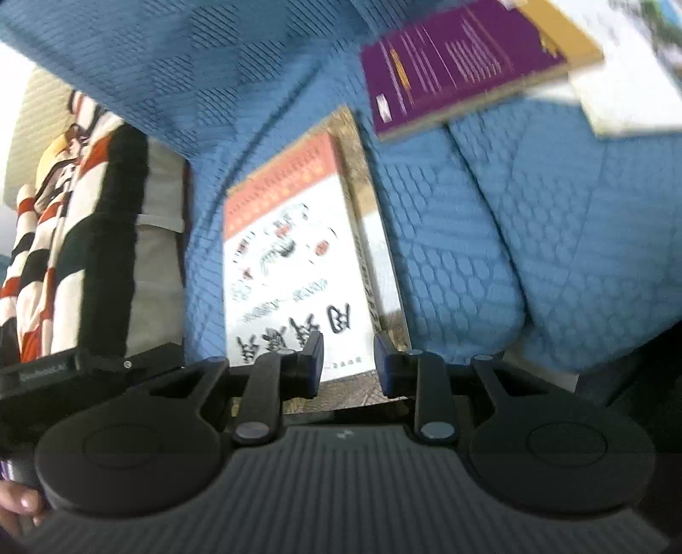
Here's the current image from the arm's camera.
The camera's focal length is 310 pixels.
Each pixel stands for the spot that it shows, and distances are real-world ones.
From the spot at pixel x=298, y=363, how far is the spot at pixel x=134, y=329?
Going straight from the spot at pixel x=298, y=363 to the spot at pixel x=134, y=329 covers 32.9 cm.

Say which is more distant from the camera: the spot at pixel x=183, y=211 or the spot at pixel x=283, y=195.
Comparing the spot at pixel x=283, y=195 and the spot at pixel x=183, y=211, the more distant object is the spot at pixel x=183, y=211.

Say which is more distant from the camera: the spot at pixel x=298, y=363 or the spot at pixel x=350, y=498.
Of the pair the spot at pixel x=298, y=363 and the spot at pixel x=350, y=498, the one farther out is the spot at pixel x=298, y=363.

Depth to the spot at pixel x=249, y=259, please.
Looking through the camera, the spot at pixel x=249, y=259 is about 28.3 cm away.

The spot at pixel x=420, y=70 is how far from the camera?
The spot at pixel x=420, y=70 sits 25.8 cm from the camera.

